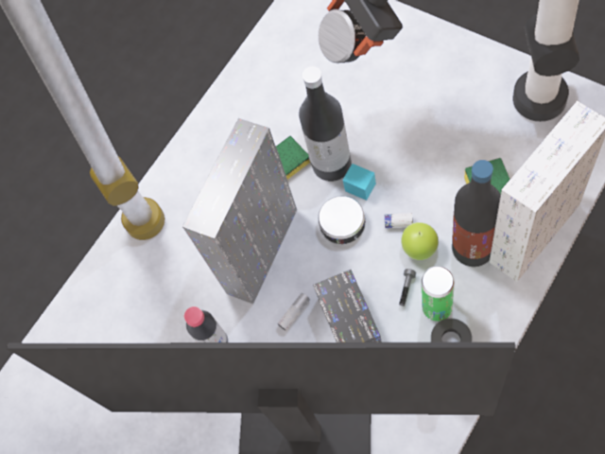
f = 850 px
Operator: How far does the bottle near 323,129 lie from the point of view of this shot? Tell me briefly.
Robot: It's roughly 1.43 m from the lens.
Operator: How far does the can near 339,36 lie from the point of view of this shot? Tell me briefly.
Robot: It's roughly 1.36 m from the lens.
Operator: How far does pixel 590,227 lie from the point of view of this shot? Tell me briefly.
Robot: It's roughly 2.23 m from the lens.
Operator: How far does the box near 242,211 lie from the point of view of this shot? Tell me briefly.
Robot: It's roughly 1.32 m from the lens.
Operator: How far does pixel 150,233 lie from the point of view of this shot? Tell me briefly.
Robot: It's roughly 1.58 m from the lens.
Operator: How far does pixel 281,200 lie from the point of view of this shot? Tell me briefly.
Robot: It's roughly 1.48 m from the lens.
